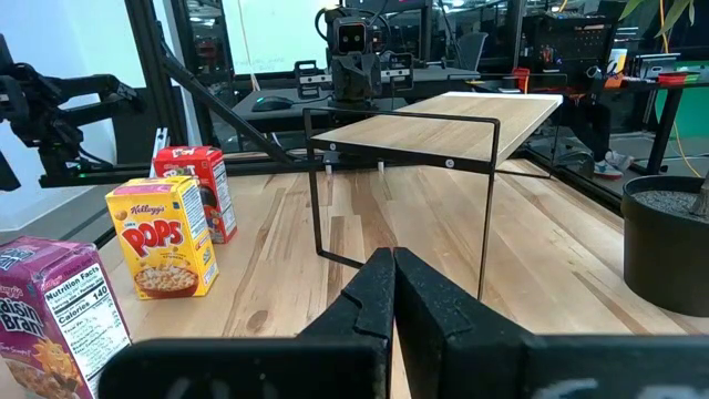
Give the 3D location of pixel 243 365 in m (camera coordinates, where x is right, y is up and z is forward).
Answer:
(-0.012, -0.016, 0.035)

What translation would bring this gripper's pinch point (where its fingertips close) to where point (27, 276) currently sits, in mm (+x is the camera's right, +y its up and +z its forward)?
(-209, -27, 103)

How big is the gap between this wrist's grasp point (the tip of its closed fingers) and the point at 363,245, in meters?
0.358

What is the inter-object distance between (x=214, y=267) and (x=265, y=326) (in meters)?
0.112

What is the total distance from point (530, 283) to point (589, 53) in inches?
91.97

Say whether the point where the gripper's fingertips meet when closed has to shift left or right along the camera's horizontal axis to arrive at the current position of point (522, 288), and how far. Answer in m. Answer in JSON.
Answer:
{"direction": "right", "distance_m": 0.156}

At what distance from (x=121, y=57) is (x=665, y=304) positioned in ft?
13.008

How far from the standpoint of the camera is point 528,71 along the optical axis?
2.222 m

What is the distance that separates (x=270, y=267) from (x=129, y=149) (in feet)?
11.288

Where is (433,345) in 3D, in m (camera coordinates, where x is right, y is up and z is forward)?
(0.013, -0.026, 0.065)

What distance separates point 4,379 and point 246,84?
3.535 metres

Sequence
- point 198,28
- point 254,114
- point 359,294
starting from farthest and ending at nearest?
point 198,28 → point 254,114 → point 359,294

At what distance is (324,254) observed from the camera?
0.444m

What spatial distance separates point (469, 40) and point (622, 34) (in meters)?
1.271

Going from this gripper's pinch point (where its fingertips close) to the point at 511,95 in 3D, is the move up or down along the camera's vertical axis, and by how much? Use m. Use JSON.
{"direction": "up", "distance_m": 0.193}

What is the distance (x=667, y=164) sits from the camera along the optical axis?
10.222 feet

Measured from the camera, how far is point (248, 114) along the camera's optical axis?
1081 millimetres

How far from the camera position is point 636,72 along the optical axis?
7.930 ft

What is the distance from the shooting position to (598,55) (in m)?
2.161

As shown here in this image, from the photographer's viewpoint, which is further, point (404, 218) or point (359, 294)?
point (404, 218)

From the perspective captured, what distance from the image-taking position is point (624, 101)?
11.862ft

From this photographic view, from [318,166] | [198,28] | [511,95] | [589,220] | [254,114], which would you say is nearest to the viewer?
[589,220]

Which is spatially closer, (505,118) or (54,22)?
(505,118)

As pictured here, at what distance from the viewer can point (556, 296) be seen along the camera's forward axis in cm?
35.8

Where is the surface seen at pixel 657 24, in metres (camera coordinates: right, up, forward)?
(2.109, 1.249, 2.545)

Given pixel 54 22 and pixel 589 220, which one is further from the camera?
pixel 54 22

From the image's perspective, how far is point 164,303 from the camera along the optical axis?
0.376m
